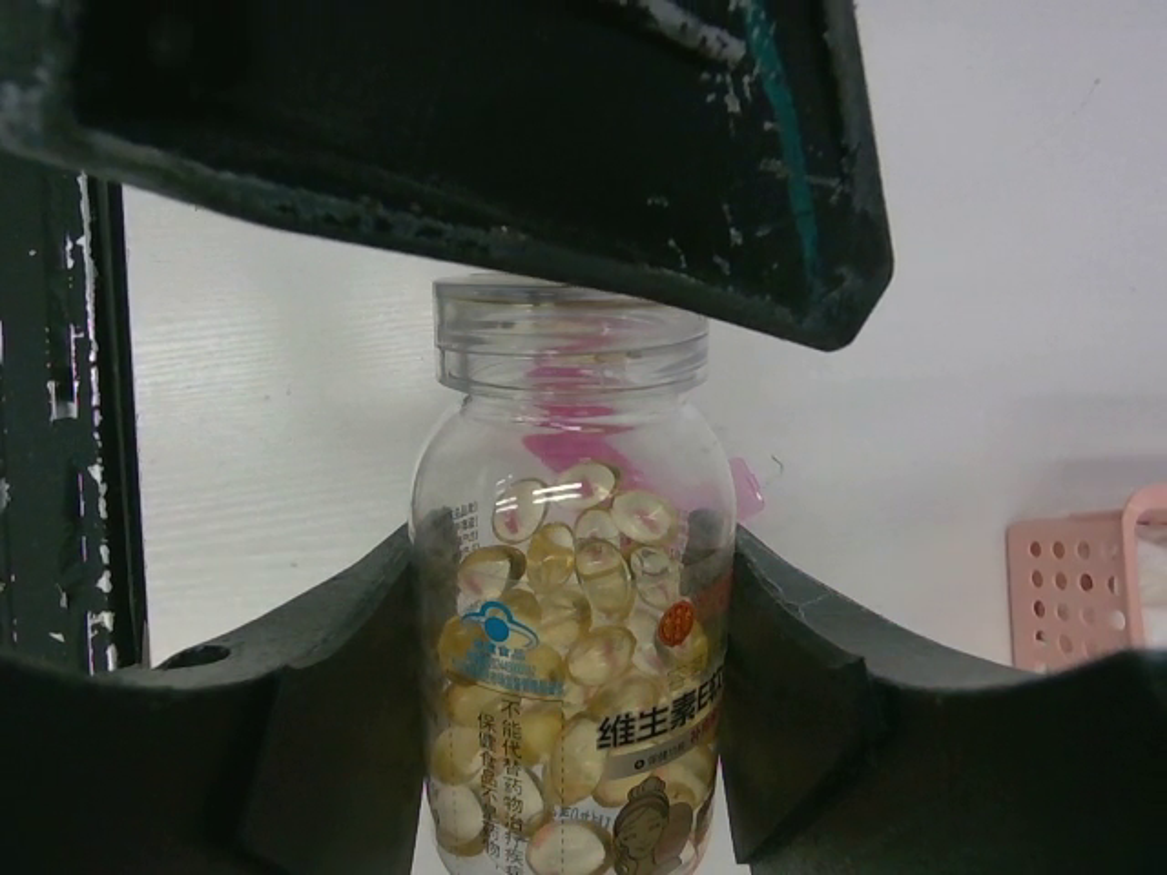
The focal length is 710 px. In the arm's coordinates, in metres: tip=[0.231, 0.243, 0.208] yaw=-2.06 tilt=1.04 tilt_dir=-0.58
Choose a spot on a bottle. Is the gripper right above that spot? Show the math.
Bottle: pixel (573, 524)
Going straight down, the gripper lands at: (574, 520)
Offset right in the picture ≈ -0.011 m
Offset up in the picture ≈ -0.003 m
Picture right, in the arm's axes = (cos(yaw), sin(yaw)) = (cos(-2.06), sin(-2.06)) = (-0.470, -0.883)
Picture up, in the arm's axes = (-sin(yaw), cos(yaw)) = (0.883, -0.470)
Move = offset right × picture right + offset up × picture up = -0.011 × (-0.470, -0.883) + (-0.003) × (0.883, -0.470) = (0.003, 0.011) m
Goal = tip + move = (0.231, 0.243) + (0.003, 0.011) = (0.234, 0.254) m
Distance to move = √(0.003² + 0.011²) = 0.011 m
Lined up (within 0.02 m)? 0.011 < 0.02, so yes
